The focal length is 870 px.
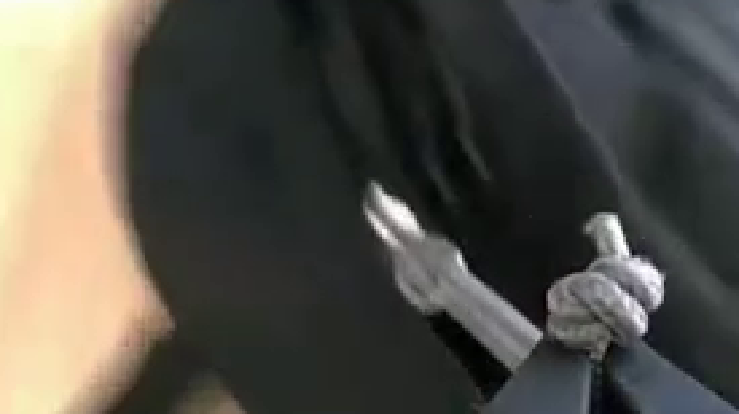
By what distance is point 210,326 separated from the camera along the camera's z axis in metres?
0.261

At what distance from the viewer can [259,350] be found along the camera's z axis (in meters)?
0.250

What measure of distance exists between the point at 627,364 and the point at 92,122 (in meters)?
0.253

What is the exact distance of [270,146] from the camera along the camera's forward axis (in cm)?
26.1

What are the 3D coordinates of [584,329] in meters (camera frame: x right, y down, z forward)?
(0.025, 0.014, 0.099)

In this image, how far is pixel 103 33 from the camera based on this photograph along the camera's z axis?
0.332 meters

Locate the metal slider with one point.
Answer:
[412,256]

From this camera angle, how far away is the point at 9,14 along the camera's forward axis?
0.333m

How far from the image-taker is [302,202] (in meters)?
0.250

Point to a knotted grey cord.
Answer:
(597, 305)

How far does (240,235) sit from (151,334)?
4.2 cm

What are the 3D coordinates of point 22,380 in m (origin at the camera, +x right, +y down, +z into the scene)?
(-0.094, 0.048, 0.262)

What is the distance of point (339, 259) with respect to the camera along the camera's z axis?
239 mm

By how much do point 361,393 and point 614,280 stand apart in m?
0.135

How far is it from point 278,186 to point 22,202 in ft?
0.289

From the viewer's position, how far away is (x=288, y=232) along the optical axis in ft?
0.824
